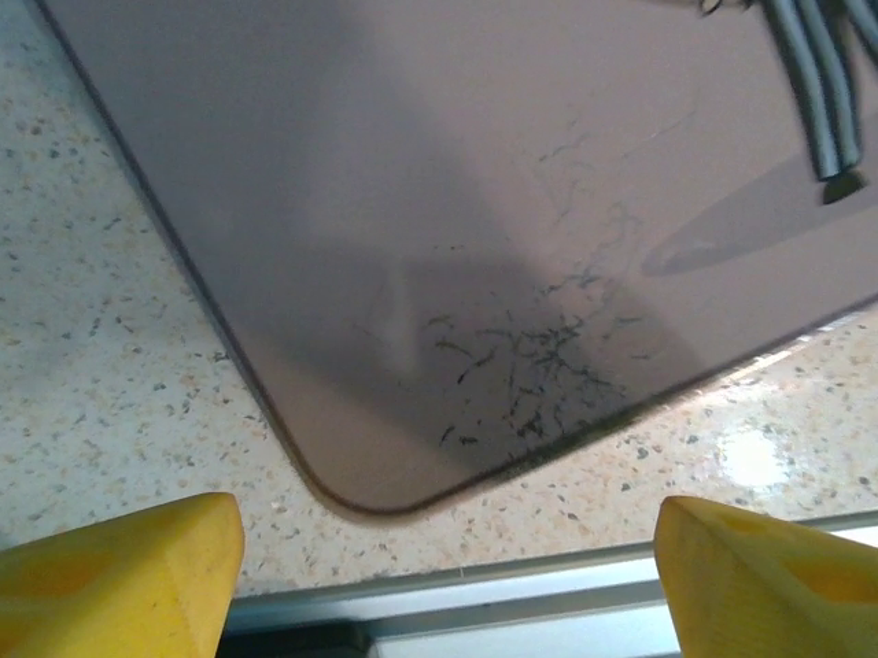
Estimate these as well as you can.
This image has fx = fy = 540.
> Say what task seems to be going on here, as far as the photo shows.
The gripper is hovering over a board on a counter, perhaps to clean it or pick something up, but the exact task isn't clear.
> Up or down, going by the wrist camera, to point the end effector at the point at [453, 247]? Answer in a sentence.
To be aimed dead at the point at [453, 247], I should move in my camera view up.
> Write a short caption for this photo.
A smooth board with rounded corners and dark marks near one edge lies on a speckled countertop.
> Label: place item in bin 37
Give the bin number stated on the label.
Bin 37
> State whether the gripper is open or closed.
The gripper is open, with its two yellow fingers wide apart.
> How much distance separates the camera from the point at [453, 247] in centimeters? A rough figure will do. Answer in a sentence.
The camera sees the point at [453, 247] at a depth of 8 centimetres.
